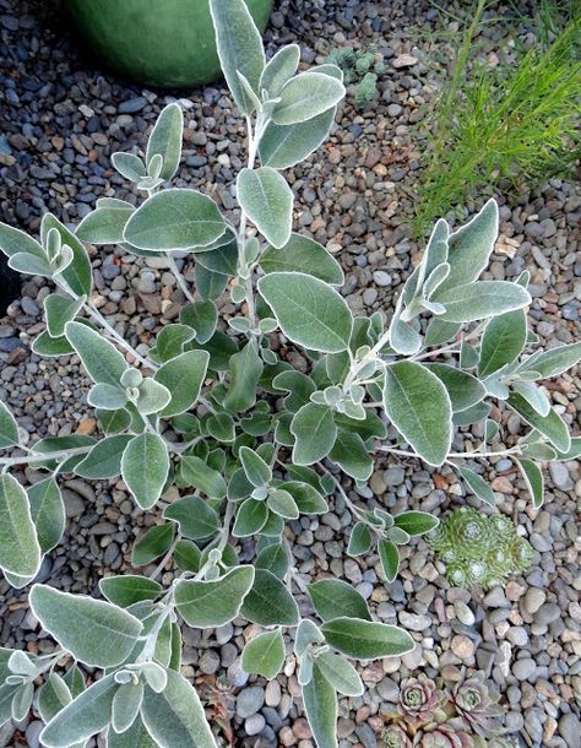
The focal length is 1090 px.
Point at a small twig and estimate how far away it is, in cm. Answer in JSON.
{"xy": [179, 277], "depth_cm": 100.0}
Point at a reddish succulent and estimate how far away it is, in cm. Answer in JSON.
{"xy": [476, 704], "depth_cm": 101.8}
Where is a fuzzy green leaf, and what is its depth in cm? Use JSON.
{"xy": [86, 625], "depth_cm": 76.4}
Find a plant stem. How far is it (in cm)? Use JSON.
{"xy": [243, 218], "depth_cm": 90.5}
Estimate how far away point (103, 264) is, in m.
1.225
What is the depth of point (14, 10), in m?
1.340
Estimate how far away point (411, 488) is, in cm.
112.1
